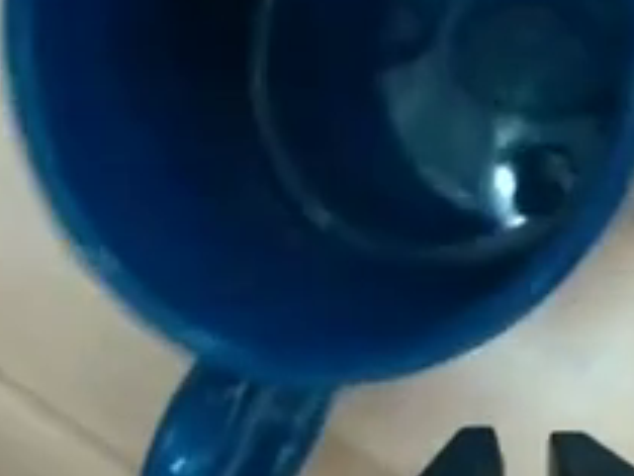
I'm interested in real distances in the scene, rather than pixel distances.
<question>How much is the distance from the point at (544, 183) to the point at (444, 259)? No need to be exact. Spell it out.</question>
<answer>one inch</answer>
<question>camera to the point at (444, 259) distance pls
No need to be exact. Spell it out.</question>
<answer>eight inches</answer>
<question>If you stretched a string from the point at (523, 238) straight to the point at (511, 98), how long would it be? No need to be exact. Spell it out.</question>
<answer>one inch</answer>
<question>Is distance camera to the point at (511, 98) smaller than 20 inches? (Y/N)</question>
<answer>Y</answer>
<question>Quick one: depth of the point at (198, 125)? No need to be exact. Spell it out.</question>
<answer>seven inches</answer>
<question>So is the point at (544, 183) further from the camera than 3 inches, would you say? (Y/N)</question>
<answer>Y</answer>
